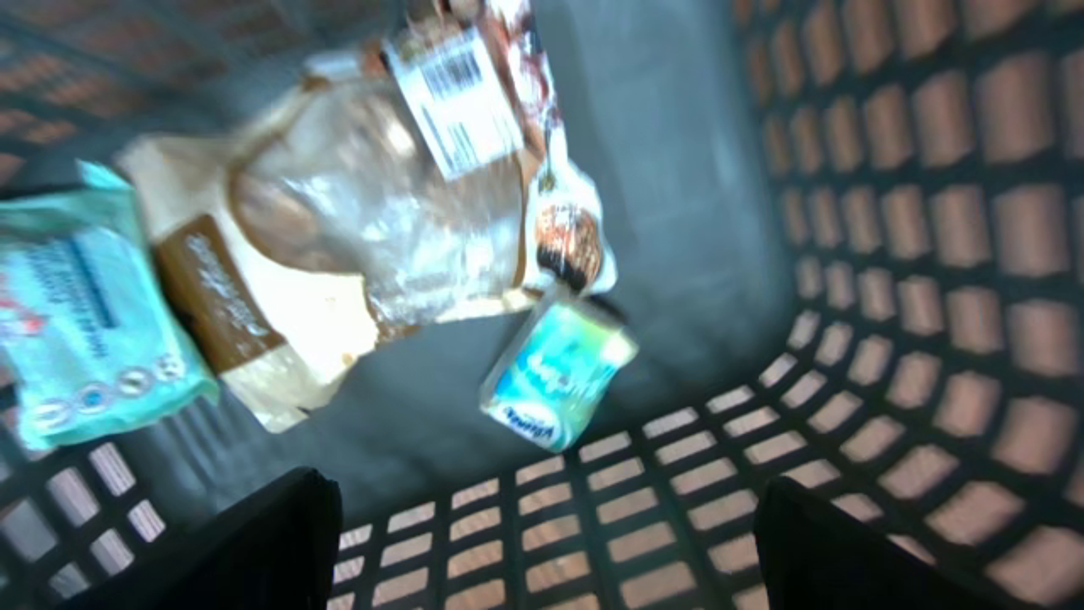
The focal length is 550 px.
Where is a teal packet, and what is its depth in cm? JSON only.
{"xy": [99, 349], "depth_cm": 23.3}
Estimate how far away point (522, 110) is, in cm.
24.1
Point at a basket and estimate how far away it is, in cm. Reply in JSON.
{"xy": [825, 144], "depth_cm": 22.2}
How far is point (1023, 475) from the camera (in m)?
0.170
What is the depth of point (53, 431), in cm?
22.9
